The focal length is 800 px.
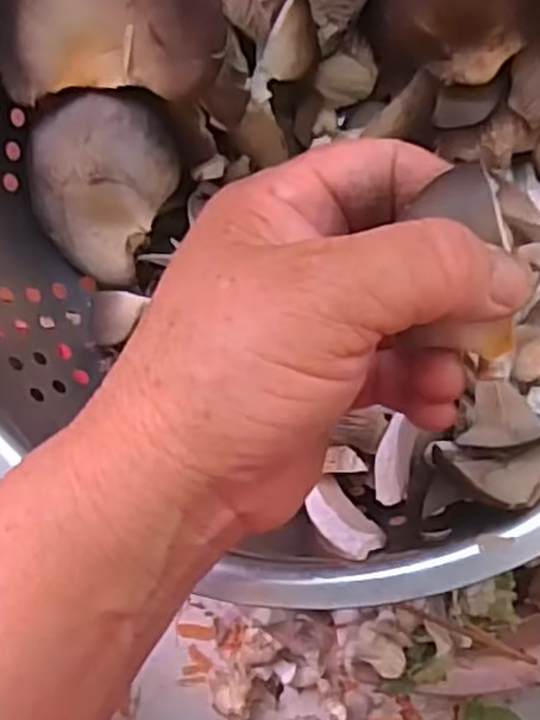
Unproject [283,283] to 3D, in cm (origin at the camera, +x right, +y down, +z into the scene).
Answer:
(0.3, -1.7, 18.0)

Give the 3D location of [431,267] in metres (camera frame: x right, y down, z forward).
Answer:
(0.036, -0.020, 0.179)

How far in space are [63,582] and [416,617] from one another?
0.352m

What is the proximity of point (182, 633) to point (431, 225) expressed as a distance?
1.904 feet

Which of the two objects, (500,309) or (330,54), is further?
(330,54)

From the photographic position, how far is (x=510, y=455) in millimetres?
315

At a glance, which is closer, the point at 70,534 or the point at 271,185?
the point at 70,534

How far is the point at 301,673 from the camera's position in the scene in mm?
663

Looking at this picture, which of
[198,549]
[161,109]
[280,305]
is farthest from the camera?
[161,109]

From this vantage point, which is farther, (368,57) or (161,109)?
(368,57)

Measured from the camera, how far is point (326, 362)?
180 millimetres

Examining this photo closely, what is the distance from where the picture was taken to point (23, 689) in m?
0.184

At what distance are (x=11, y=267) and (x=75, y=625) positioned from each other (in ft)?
0.790

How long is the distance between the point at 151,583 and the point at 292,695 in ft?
1.752

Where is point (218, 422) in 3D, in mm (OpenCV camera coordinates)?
(-12, 14, 180)

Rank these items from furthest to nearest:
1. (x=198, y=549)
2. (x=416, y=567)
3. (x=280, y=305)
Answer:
(x=416, y=567)
(x=198, y=549)
(x=280, y=305)

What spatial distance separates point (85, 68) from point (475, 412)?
0.218 meters

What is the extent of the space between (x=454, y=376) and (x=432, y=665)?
1.062 ft

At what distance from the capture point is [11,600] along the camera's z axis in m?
0.182

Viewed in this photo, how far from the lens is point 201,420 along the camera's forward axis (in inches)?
7.14

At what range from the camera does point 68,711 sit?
193 millimetres

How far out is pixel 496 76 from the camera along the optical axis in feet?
1.234

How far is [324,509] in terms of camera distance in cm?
33.0
